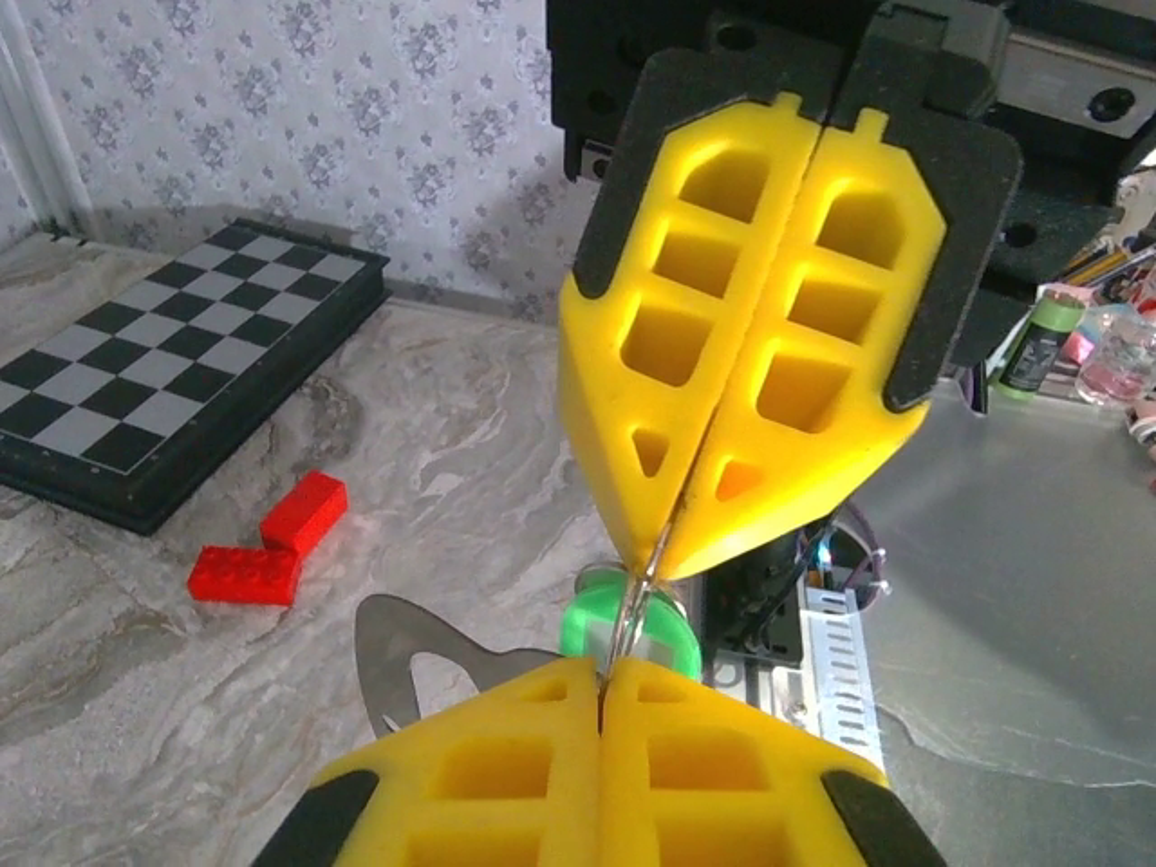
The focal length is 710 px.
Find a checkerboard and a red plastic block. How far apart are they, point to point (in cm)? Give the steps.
Checkerboard: at (130, 405), depth ≈ 52.8 cm
Red plastic block: at (298, 522), depth ≈ 48.6 cm
Offset across the image ≈ 16.7 cm
Depth offset = 52.8 - 48.6 = 4.2 cm
Distance = √(offset across the image² + depth offset²) = √(16.7² + 4.2²) = 17.2 cm
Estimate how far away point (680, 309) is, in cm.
9.3
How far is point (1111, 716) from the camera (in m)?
0.492
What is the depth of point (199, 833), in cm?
37.0
